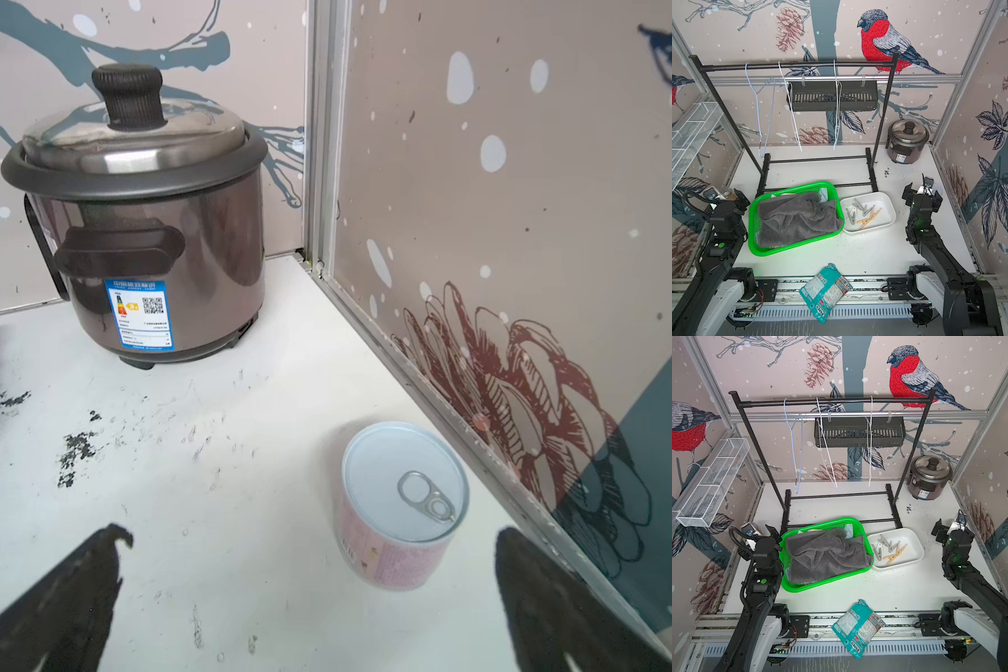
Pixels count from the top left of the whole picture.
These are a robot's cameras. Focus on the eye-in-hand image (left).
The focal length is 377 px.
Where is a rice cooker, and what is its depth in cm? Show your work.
Position in the image: (145, 249)
Endpoints: (54, 265), (266, 153)
Size in pixels = √((266 - 54)² + (265 - 153)²) = 240 px
Real size ≈ 17.5 cm
Distance from the camera = focal length × real size / size in pixels = 377 × 17.5 / 240 = 27.5 cm
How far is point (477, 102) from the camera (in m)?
0.278
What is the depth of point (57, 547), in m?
0.248
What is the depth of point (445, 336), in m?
0.384
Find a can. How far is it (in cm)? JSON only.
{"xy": [403, 500], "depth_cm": 21.8}
